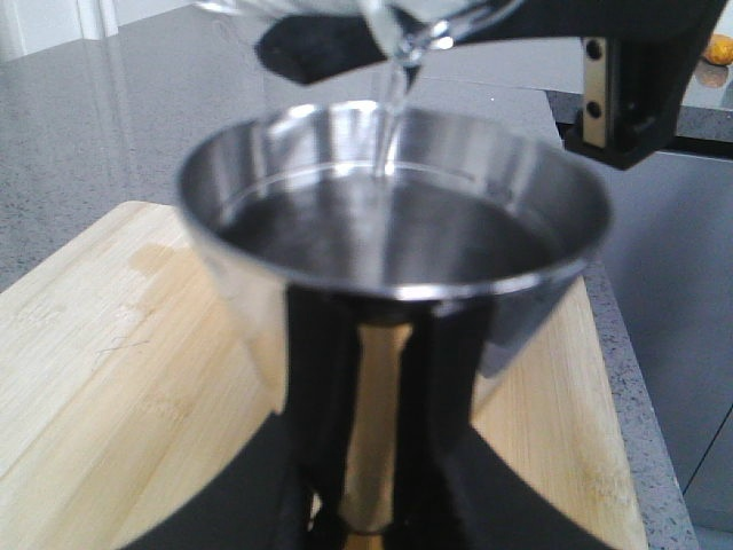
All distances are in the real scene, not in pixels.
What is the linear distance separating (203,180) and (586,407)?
0.610ft

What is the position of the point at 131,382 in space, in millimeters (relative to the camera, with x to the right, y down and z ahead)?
(-93, 52, 225)

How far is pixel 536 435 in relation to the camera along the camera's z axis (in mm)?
212

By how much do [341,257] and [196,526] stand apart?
0.082 metres

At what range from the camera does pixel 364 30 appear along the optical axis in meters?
0.087

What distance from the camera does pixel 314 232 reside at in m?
0.135

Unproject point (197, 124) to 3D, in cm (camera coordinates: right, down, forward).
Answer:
(-15.8, -11.9, 52.8)

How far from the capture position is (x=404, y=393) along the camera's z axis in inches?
2.46

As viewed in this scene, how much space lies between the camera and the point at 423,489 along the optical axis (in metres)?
0.077

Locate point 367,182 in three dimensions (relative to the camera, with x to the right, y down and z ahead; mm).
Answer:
(0, -17, 136)

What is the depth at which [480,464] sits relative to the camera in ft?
0.251

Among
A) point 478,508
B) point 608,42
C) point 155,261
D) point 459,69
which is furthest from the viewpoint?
point 459,69

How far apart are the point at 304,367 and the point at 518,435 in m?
0.172

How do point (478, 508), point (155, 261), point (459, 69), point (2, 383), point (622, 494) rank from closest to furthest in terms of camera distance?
point (478, 508)
point (622, 494)
point (2, 383)
point (155, 261)
point (459, 69)

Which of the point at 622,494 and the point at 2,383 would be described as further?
the point at 2,383

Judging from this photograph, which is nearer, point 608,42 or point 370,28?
point 370,28

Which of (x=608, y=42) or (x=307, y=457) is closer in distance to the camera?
(x=307, y=457)

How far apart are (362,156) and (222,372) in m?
0.135

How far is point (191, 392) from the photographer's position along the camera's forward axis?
0.222 meters

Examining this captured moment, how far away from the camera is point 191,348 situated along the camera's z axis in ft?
0.798

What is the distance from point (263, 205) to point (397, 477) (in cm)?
6.9

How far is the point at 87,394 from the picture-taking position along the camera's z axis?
0.218 meters

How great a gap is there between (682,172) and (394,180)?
0.710 meters
